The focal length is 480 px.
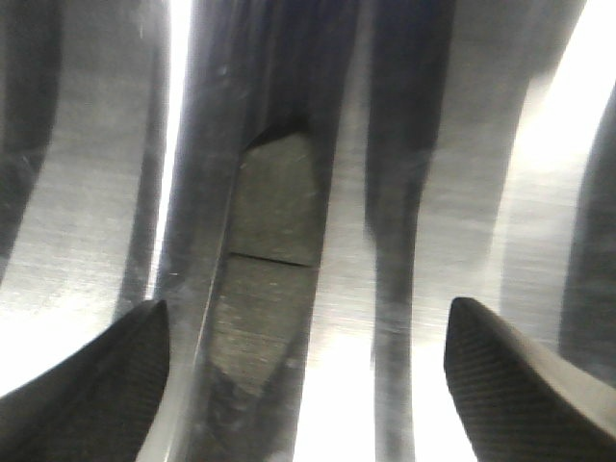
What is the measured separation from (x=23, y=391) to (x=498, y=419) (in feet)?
0.273

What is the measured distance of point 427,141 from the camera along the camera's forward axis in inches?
7.06

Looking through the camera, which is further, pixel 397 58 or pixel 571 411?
pixel 397 58

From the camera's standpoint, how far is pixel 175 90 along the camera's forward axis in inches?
7.09

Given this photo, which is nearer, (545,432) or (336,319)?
(545,432)

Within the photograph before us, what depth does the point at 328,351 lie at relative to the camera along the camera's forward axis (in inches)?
7.85

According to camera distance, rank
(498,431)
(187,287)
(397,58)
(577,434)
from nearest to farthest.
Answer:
(577,434) → (498,431) → (397,58) → (187,287)

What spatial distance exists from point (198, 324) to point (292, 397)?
0.158 ft

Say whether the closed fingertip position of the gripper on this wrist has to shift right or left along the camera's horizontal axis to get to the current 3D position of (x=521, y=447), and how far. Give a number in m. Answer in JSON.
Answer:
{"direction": "right", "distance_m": 0.036}

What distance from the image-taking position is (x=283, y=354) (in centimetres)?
19.1

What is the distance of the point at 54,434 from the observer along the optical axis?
0.067 m

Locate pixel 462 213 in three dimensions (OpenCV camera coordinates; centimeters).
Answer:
(5.9, -0.1, 18.4)

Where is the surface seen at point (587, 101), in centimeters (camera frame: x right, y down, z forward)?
(9.9, -4.1, 17.1)

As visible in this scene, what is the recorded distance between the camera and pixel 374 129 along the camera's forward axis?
0.588 feet

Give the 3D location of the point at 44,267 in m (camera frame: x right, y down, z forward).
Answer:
(-0.105, 0.021, 0.193)

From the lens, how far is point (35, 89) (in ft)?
0.598

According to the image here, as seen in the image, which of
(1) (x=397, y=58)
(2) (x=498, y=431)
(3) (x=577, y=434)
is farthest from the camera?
(1) (x=397, y=58)

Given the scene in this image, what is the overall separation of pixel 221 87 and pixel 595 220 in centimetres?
14.9

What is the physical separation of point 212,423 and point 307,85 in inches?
5.52

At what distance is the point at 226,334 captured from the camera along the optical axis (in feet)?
0.626

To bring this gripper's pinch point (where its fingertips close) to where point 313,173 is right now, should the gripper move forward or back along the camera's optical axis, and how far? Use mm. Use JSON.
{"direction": "forward", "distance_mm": 60}

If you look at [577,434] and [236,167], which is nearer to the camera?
[577,434]

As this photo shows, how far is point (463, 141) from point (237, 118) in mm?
85

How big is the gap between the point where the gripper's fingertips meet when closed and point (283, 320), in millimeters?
69

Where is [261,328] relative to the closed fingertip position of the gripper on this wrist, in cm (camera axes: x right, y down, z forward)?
(-1.8, 1.5, 6.9)

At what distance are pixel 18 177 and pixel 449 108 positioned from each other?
0.548ft

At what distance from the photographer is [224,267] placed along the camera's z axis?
187 mm
